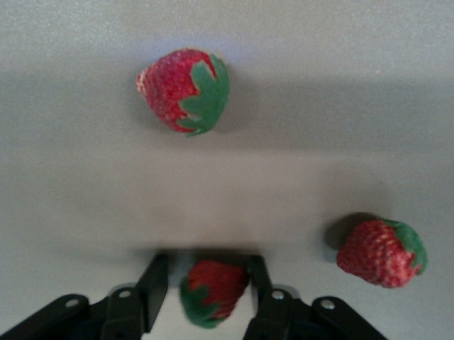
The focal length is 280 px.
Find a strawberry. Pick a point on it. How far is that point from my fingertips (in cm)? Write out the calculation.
Where the fingertips would meet: pixel (210, 270), depth ≈ 16.4 cm
Strawberry: pixel (185, 88), depth ≈ 9.2 cm
Forward = object depth - fingertip depth = 9.2 - 16.4 = -7.2 cm
Right of the fingertips ≈ -0.4 cm
Down from the fingertips ≈ -8.7 cm
Total distance = sqrt(forward^2 + right^2 + down^2) = sqrt((-7.2)^2 + (-0.4)^2 + (-8.7)^2) = 11.3 cm
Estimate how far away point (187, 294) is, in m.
0.134
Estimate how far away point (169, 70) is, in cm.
9.3
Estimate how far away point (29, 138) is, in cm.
12.4
